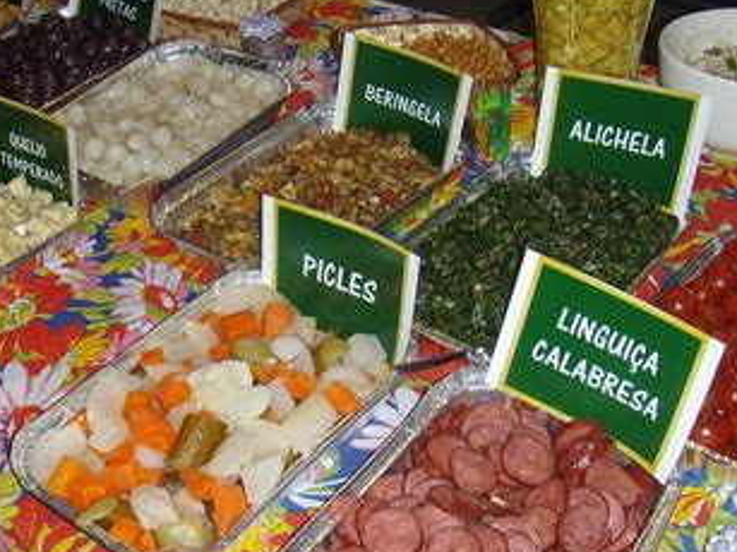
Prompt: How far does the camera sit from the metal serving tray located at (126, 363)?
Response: It's 1105 mm away.

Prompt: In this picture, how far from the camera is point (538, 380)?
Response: 1023 mm or so.

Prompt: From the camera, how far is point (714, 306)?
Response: Roughly 1051 mm from the viewpoint.

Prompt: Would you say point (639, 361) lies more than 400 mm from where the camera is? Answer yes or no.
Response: yes

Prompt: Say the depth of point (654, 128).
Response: It's roughly 1149 mm from the lens.

